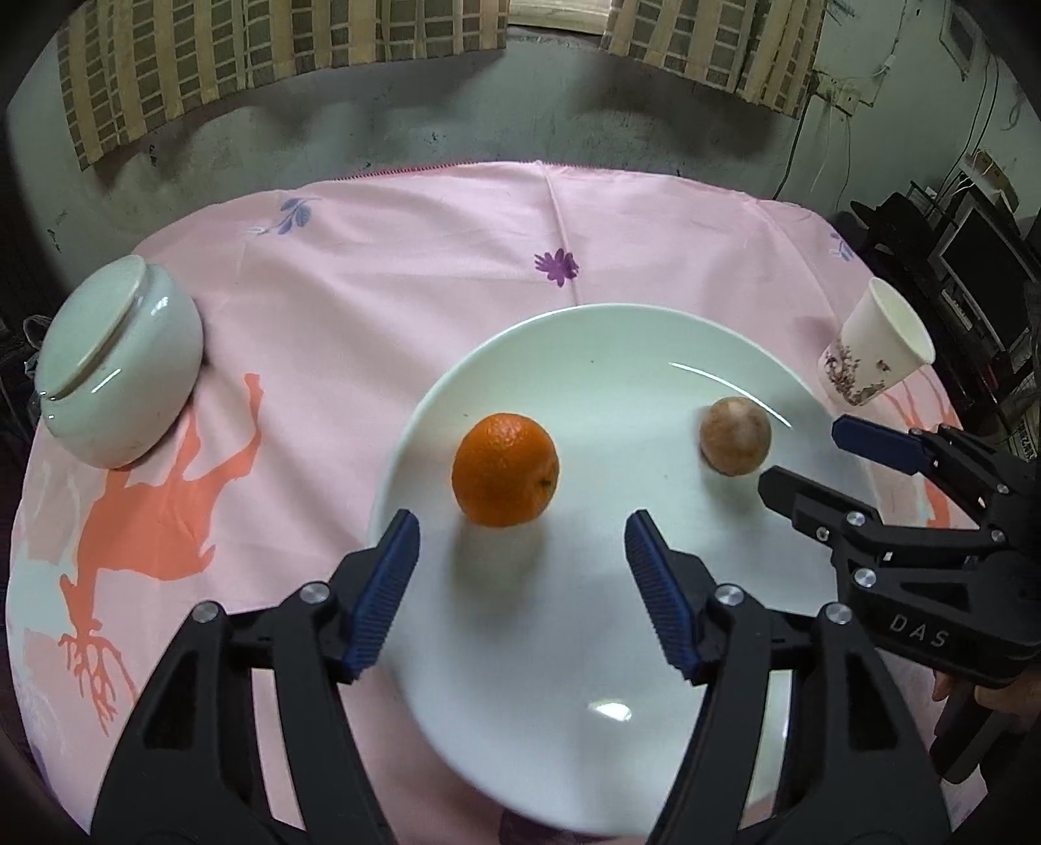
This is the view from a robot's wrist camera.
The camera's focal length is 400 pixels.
the orange real width = 42 millimetres
the pink-clothed table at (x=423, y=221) range from camera = 272 millimetres
camera-nearest of the white plate and the orange = The orange
